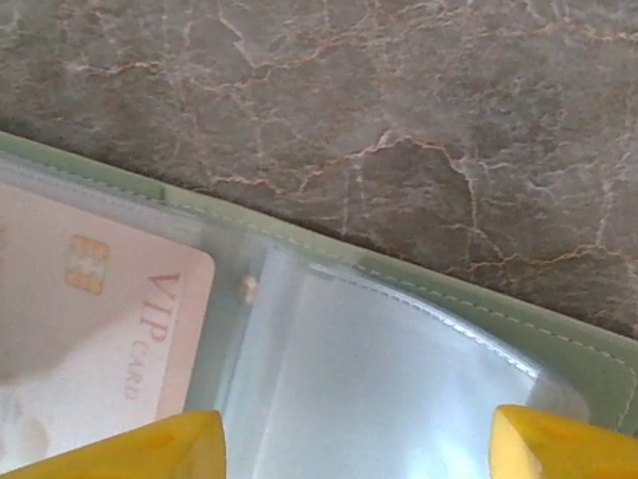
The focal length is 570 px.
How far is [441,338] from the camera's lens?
0.112m

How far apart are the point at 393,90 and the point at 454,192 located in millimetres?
23

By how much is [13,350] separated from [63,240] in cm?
3.3

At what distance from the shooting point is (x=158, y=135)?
0.403 ft

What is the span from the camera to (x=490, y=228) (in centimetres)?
10.8

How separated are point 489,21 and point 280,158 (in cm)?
4.8

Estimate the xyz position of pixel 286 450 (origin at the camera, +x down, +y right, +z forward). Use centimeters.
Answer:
(4.6, -0.7, 12.5)

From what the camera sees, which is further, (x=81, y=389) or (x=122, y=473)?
(x=81, y=389)

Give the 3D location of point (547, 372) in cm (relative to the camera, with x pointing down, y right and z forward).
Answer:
(2.6, 4.5, 10.9)

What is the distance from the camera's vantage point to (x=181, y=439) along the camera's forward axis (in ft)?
0.267

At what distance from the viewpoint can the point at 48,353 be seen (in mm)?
139

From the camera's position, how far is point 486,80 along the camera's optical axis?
0.338ft

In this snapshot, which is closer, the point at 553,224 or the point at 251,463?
the point at 553,224

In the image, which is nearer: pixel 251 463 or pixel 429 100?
pixel 429 100

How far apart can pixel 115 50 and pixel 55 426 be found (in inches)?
3.52

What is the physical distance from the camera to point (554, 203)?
0.104 metres

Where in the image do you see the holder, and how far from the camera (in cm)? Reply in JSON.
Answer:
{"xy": [376, 412], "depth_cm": 11.7}

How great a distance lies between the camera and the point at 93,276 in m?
0.132
